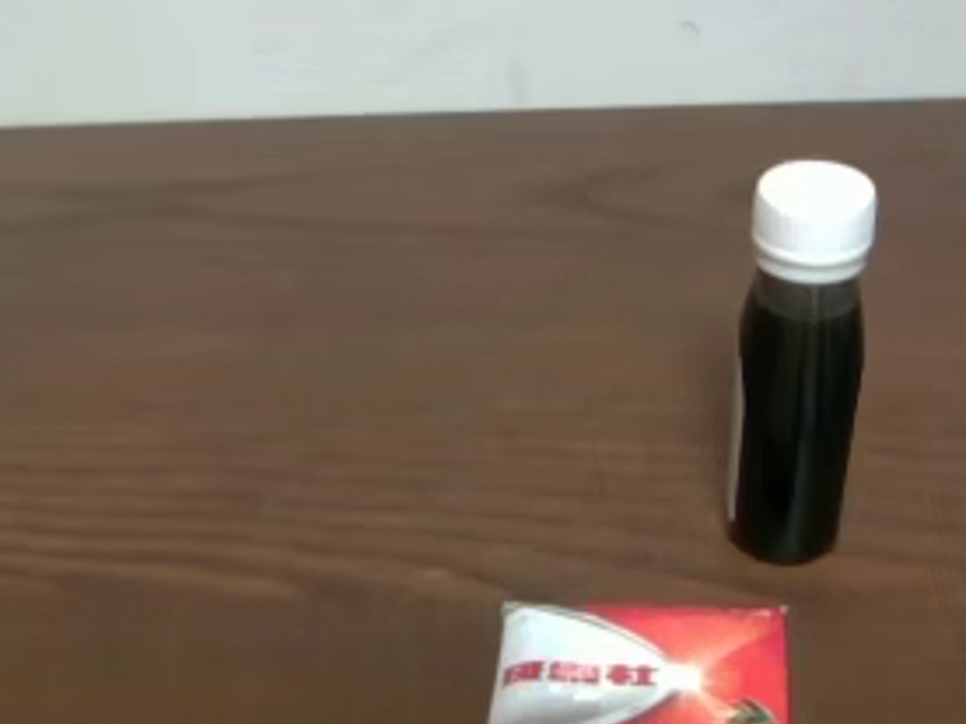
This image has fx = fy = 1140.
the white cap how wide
2.9 centimetres.

